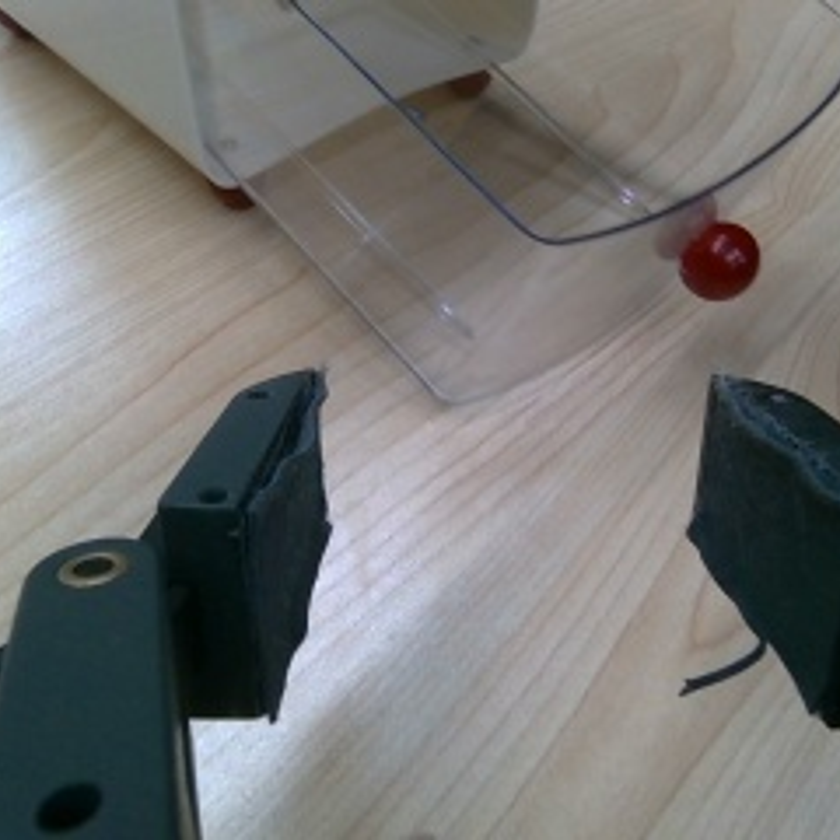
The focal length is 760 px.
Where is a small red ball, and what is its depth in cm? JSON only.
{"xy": [722, 253], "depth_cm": 16.2}
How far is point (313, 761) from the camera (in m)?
0.127
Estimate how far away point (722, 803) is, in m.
0.129
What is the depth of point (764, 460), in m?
0.085
